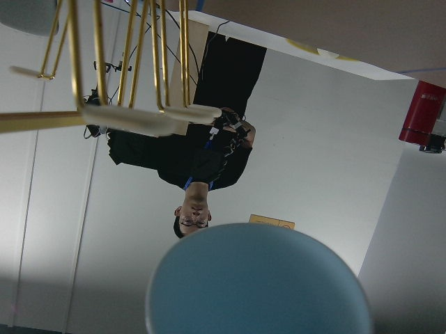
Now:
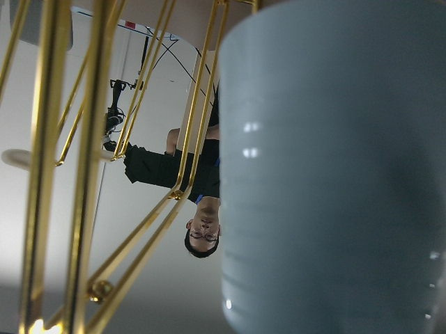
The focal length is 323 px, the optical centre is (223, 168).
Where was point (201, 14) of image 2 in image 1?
out of view
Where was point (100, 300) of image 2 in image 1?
out of view
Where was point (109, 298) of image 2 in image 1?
out of view
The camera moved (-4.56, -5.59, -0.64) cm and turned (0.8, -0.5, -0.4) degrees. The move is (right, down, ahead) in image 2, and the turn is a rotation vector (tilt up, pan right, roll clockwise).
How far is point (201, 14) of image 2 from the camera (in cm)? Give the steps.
Same point in image 1: out of view, so can't triangulate
Depth ≈ 38.2 cm
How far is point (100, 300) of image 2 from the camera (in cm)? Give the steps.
Same point in image 1: out of view, so can't triangulate
Depth ≈ 12.4 cm
